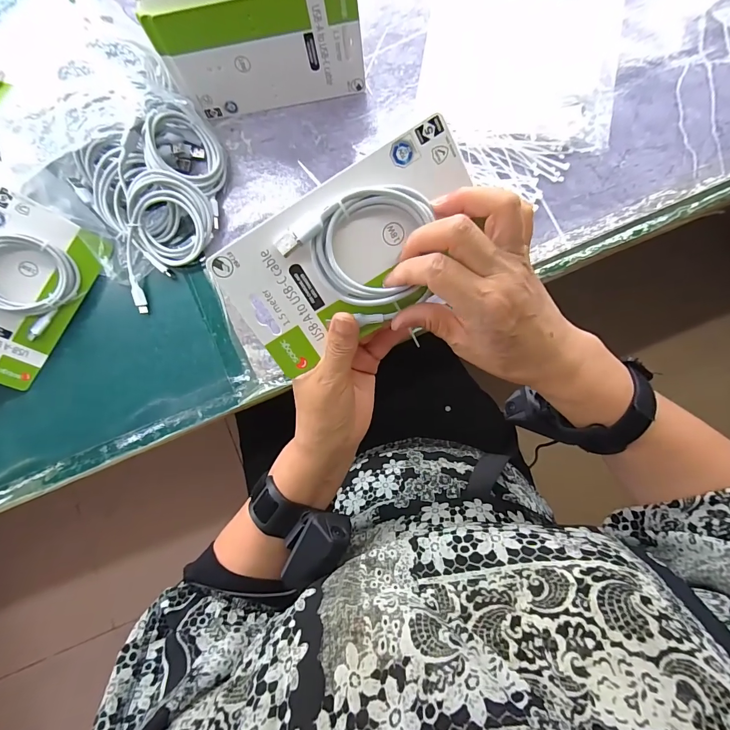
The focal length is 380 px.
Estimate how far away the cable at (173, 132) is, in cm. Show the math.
Edge pixels: (146, 115), (217, 193)
Real size ≈ 10.8 cm
Apparent size = √((217 - 146)² + (193 - 115)²) = 105 px
Distance = focal length × real size / apparent size = 380 × 10.8 / 105 = 39.1 cm
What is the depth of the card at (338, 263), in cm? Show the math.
Edge pixels: (244, 322), (471, 179)
Real size ≈ 17.9 cm
Apparent size = √((471 - 244)² + (322 - 179)²) = 268 px
Distance = focal length × real size / apparent size = 380 × 17.9 / 268 = 25.4 cm
